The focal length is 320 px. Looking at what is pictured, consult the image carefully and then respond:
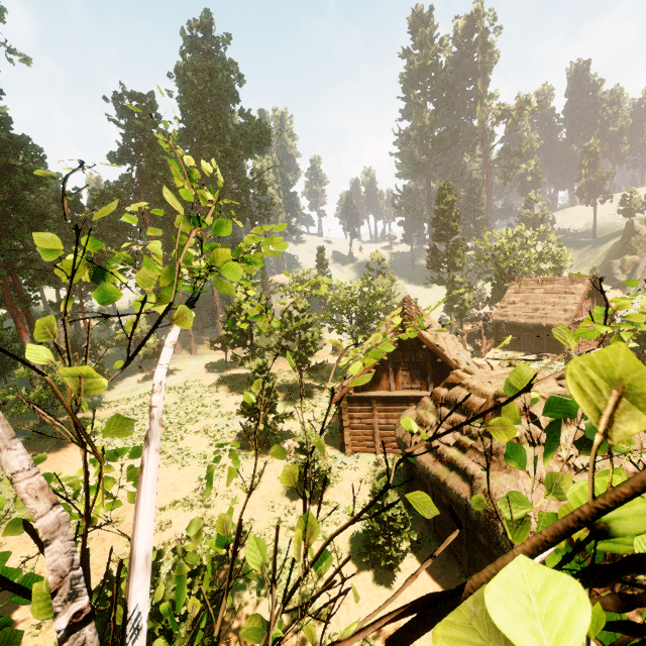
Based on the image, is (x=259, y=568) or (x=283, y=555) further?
(x=283, y=555)

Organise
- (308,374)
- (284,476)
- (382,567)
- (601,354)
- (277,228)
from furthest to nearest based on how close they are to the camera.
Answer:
(308,374) > (382,567) > (277,228) > (284,476) > (601,354)

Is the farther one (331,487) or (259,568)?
(331,487)

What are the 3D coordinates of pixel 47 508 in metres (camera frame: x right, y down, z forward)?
(-1.16, 0.78, 1.36)

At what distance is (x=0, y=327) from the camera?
28.5 meters

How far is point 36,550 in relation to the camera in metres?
14.5

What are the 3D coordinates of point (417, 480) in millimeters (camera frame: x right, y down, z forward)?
(4168, 6977, 14266)

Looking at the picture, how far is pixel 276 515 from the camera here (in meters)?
15.5

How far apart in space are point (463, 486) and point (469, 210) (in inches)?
3262

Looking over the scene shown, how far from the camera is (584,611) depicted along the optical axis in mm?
694

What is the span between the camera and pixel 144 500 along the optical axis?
7.52ft

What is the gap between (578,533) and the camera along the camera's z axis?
263 centimetres

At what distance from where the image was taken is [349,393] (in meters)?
18.7

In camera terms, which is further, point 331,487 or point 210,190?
point 331,487

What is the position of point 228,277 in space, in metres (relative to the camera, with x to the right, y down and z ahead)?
(-1.29, -0.63, 4.40)

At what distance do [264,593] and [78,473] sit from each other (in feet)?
31.4

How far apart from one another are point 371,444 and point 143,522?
60.1ft

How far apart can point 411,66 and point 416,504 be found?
101 metres

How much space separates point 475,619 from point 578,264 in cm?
8711

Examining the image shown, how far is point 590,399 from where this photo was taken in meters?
1.00

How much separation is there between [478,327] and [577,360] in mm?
36925

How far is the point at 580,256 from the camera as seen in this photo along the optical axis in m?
70.4

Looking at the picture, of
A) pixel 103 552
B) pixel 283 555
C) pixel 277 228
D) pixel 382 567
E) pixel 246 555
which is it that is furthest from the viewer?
pixel 103 552
